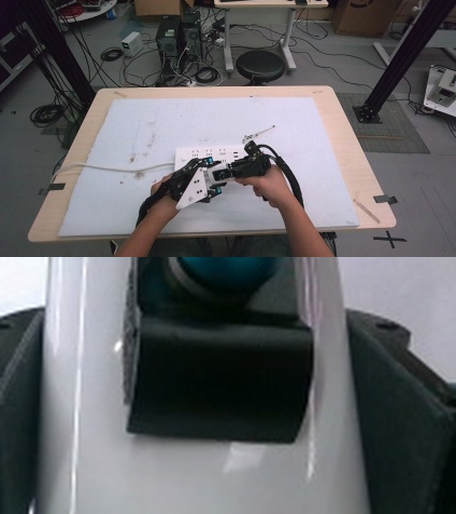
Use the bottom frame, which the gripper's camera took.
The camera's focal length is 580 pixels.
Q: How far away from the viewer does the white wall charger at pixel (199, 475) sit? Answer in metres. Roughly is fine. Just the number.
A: 0.09
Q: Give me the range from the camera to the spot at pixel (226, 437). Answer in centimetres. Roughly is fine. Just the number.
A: 9
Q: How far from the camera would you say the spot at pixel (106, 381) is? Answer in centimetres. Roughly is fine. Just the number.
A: 9
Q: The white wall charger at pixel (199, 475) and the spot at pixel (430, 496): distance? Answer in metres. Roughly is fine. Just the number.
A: 0.03
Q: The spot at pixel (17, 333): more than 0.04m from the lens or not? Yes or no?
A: yes
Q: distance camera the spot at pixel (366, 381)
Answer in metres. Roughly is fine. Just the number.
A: 0.09
